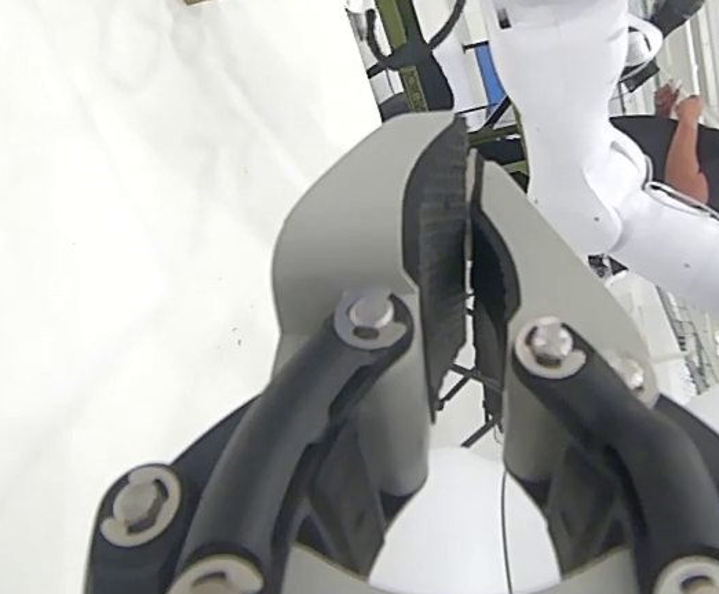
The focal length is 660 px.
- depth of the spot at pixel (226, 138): 49.4 cm
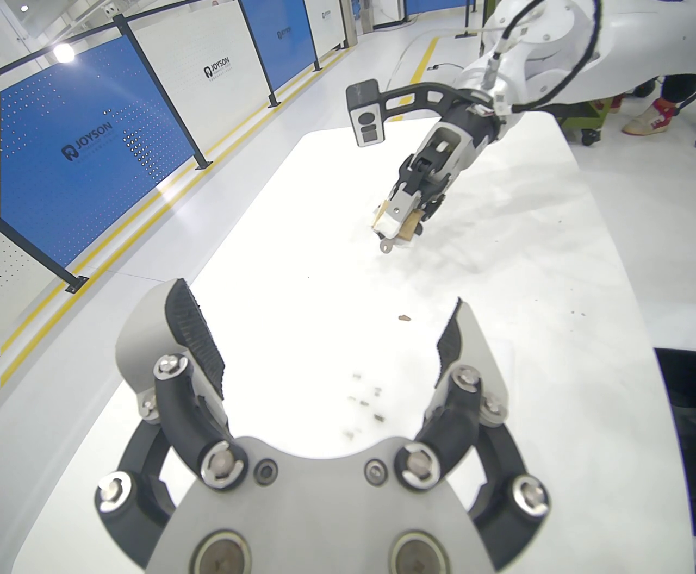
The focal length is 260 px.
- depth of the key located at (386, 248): 28.1 cm
